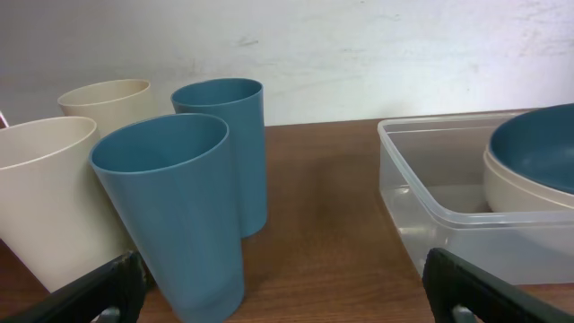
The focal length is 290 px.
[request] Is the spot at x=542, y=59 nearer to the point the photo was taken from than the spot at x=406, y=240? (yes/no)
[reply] No
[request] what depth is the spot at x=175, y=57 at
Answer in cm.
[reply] 57.3 centimeters
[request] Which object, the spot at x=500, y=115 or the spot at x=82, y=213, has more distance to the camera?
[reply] The spot at x=500, y=115
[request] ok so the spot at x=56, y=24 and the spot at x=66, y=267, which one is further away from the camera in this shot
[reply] The spot at x=56, y=24
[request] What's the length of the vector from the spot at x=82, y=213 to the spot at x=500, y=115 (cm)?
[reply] 46.1 centimeters
